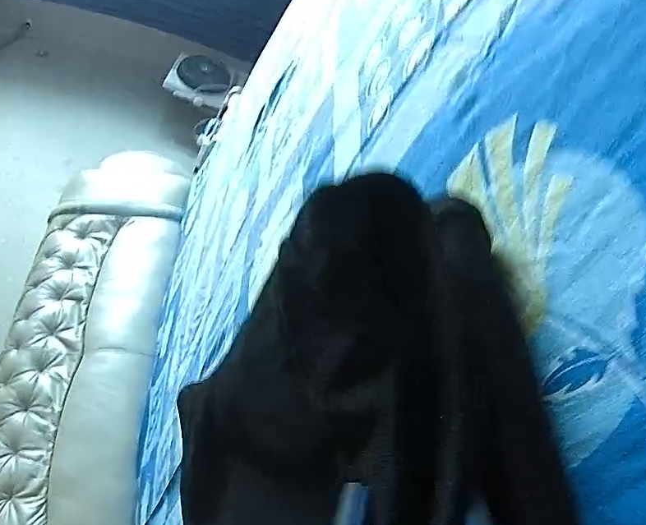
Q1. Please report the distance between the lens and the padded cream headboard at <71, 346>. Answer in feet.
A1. 4.7 feet.

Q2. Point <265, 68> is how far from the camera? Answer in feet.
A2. 3.9 feet.

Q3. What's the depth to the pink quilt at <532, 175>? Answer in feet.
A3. No pink quilt visible.

